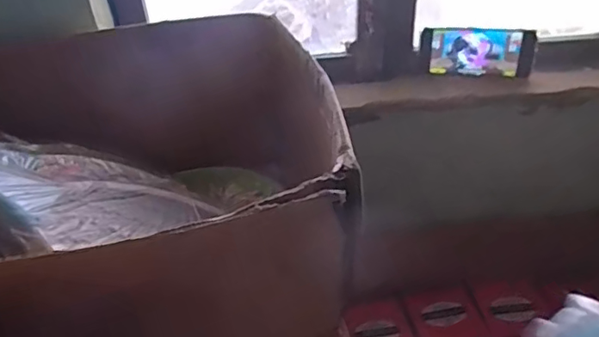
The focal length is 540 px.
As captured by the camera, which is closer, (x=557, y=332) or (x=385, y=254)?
(x=557, y=332)

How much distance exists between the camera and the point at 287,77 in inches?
31.13

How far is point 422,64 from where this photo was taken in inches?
34.49

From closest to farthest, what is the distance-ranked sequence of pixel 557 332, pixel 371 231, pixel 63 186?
pixel 557 332, pixel 63 186, pixel 371 231

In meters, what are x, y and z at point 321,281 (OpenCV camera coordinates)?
(0.019, 0.098, 0.468)

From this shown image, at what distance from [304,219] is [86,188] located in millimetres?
301

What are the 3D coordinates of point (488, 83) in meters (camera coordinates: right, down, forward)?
(0.293, -0.132, 0.849)

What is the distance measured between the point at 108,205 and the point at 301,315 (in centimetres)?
25.4

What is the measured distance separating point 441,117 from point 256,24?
33.2 centimetres

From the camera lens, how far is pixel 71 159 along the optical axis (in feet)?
2.103

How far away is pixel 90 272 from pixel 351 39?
1.982ft

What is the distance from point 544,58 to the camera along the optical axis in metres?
0.874

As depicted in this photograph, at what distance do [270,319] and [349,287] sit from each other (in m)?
0.619

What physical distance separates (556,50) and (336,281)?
2.035 feet

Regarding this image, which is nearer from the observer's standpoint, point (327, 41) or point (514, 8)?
point (327, 41)

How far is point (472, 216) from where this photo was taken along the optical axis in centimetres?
102.3

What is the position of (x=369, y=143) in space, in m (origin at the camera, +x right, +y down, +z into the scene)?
(0.113, -0.041, 0.877)

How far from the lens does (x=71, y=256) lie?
1.234 feet

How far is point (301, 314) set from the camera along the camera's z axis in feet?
1.606

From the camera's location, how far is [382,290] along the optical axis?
43.21 inches

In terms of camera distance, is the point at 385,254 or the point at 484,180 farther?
the point at 385,254

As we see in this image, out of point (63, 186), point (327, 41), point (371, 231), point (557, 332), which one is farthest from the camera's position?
point (371, 231)

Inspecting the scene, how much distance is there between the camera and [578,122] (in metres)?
0.864
